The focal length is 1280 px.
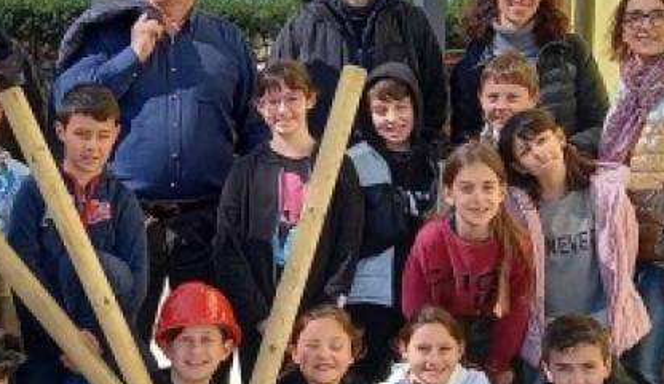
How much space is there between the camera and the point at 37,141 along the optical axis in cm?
322

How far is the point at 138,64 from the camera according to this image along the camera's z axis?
4.10 m

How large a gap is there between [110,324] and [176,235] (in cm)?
88

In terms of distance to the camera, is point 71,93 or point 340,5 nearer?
point 71,93

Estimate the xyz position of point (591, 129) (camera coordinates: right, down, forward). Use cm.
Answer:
(88, -21, 459)

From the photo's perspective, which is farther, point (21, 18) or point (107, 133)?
point (21, 18)

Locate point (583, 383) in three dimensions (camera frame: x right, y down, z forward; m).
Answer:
(0.69, 0.54, 3.73)

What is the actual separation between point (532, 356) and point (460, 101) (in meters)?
1.06

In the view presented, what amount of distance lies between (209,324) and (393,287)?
2.88 feet

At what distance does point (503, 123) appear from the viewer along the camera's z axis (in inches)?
165

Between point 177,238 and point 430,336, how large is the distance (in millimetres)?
923

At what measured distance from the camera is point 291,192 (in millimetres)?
3849

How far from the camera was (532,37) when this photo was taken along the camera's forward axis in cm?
457

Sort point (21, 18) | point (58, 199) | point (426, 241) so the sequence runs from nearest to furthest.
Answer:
point (58, 199)
point (426, 241)
point (21, 18)

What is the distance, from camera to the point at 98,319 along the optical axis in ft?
11.0

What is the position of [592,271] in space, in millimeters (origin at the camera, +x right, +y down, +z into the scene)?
(801, 249, 4156)

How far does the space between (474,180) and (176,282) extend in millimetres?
1032

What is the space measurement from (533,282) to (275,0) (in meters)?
14.2

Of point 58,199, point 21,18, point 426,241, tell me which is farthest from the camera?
point 21,18

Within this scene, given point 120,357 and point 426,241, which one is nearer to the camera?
point 120,357

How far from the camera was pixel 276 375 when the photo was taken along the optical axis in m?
3.40

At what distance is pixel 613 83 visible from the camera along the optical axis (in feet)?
34.5

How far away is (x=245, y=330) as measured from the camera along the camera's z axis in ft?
13.0
